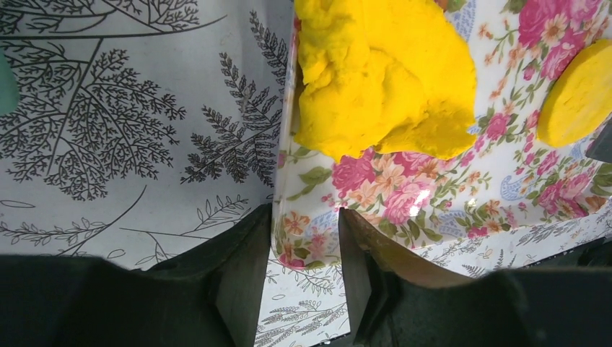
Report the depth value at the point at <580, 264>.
342 millimeters
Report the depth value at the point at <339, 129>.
118 millimeters
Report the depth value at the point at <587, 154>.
234 millimeters
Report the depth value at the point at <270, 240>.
149 millimeters
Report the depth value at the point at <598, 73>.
181 millimeters
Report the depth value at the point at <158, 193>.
127 millimeters
